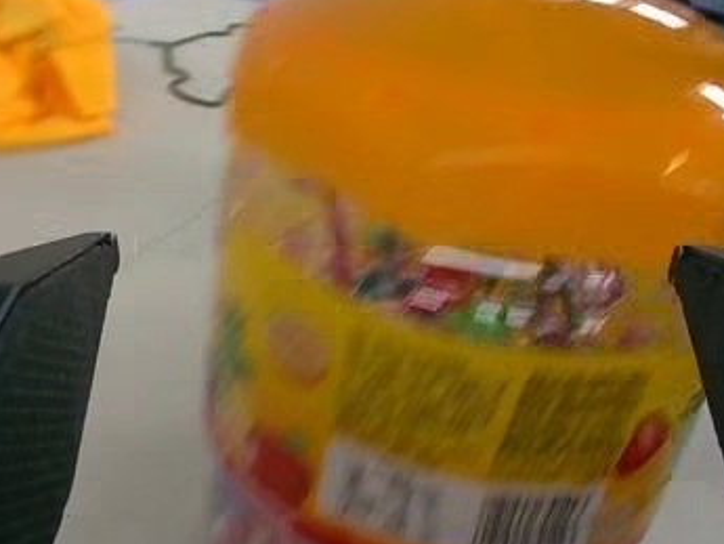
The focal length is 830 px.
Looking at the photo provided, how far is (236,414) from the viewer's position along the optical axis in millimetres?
194

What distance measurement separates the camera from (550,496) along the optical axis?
0.171 metres

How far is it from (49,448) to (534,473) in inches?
4.32

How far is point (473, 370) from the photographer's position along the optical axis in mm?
154

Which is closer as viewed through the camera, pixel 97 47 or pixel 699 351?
pixel 699 351

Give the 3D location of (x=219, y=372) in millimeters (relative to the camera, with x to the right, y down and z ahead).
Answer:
(-34, 24, 200)

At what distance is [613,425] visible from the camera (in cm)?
16.5

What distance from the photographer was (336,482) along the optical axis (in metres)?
0.177

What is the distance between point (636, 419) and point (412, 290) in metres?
0.054

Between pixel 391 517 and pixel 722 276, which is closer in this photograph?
pixel 722 276

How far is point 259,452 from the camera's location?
189mm

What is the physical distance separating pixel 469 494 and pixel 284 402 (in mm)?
42

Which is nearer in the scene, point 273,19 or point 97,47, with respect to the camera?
point 273,19

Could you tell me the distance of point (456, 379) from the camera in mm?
156

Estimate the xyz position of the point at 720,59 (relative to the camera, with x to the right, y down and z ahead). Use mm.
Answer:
(70, -42, 163)

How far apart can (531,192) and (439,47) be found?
0.032 m

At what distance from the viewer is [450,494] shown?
0.170 metres

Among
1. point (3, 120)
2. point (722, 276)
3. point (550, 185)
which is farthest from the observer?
point (3, 120)

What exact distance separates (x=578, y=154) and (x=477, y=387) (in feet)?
0.154

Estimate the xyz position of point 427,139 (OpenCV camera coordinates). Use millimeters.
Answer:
(11, -22, 138)

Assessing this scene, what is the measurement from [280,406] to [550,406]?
5.6 cm

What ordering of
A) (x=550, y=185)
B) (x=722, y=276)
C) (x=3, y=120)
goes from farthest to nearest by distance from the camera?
(x=3, y=120)
(x=550, y=185)
(x=722, y=276)

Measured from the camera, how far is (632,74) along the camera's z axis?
14.7 cm
